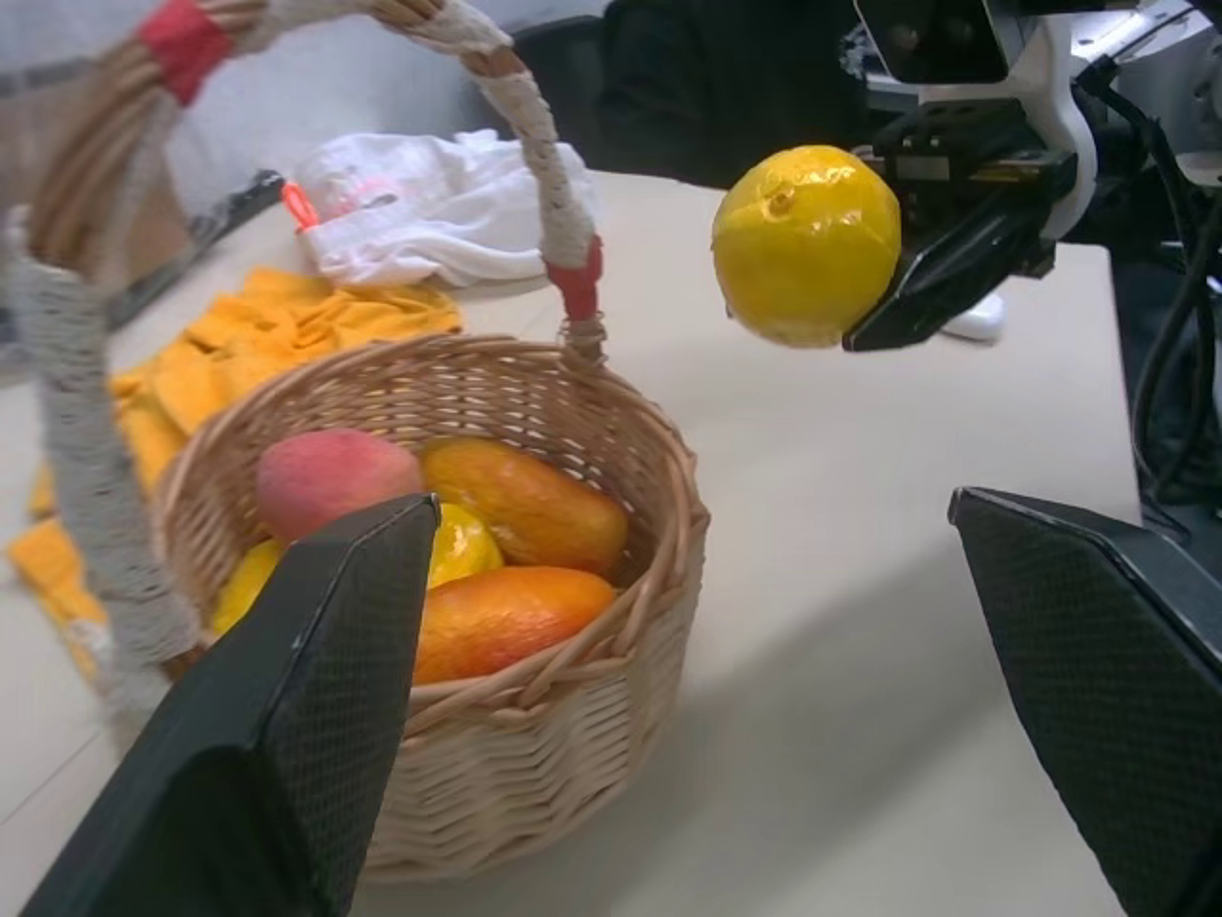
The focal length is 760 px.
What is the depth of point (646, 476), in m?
0.321
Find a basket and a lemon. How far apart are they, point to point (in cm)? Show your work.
Basket: at (516, 753), depth ≈ 22.1 cm
Lemon: at (808, 224), depth ≈ 19.8 cm
Offset in the image plane ≈ 16.9 cm
Depth offset = 22.1 - 19.8 = 2.3 cm
Distance = √(offset in the image plane² + depth offset²) = √(16.9² + 2.3²) = 17.1 cm
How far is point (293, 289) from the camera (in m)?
0.597
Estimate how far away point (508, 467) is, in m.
0.358
